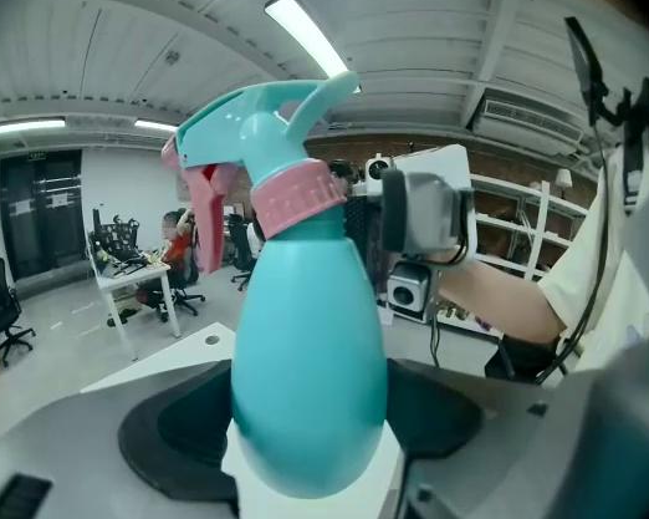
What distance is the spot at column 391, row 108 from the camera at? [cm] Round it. 246 cm.
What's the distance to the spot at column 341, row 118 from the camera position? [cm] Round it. 291 cm.
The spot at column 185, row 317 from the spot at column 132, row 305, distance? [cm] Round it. 84 cm.
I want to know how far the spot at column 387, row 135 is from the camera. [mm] 2719 mm.
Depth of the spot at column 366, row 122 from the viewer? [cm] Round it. 265 cm.
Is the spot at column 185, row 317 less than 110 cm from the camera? No.
